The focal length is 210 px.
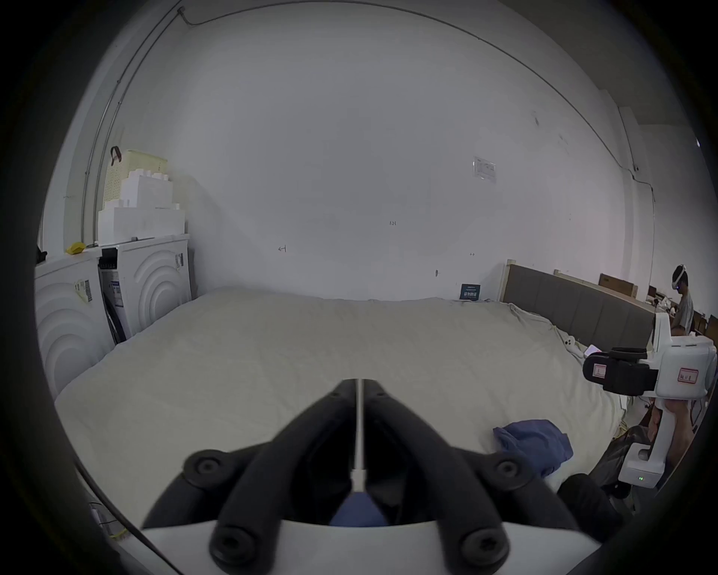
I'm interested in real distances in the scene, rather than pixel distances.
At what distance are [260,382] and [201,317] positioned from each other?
19.59 inches

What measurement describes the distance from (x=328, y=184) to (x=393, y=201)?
396mm

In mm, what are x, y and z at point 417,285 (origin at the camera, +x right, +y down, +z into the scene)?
(376, -18, 1352)

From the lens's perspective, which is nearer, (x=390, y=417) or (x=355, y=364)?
(x=390, y=417)

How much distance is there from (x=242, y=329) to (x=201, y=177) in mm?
1081

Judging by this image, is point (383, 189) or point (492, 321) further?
point (383, 189)

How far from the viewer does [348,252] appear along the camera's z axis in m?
1.244

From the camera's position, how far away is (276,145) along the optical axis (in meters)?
1.019

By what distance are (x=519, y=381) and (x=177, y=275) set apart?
161.8 cm

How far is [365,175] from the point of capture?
114.3 centimetres

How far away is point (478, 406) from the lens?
0.432 meters

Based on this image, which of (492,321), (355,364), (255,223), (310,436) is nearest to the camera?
(310,436)

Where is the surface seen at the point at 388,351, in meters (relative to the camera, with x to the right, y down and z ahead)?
(0.096, 0.209, 0.681)

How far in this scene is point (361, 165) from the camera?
1122 mm

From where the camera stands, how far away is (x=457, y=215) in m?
1.275

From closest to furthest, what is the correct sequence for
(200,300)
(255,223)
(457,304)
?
1. (200,300)
2. (255,223)
3. (457,304)

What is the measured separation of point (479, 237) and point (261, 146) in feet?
5.116

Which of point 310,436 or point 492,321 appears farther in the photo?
point 492,321

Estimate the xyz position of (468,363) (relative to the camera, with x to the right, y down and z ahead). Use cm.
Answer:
(36.4, 25.2, 62.2)

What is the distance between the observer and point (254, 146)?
997mm

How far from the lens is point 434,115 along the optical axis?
42.24 inches

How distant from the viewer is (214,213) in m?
1.070

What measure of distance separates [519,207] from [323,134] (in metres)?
1.542
